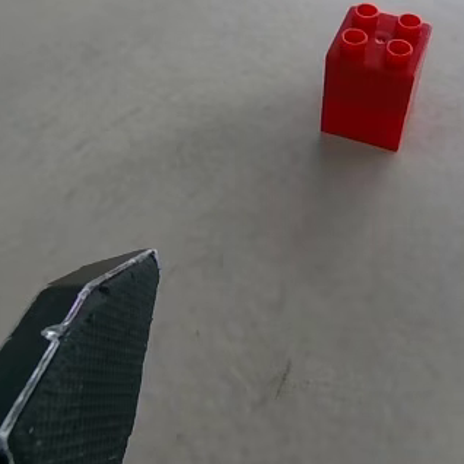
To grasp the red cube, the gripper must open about 31 millimetres.
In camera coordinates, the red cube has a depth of 188 millimetres.
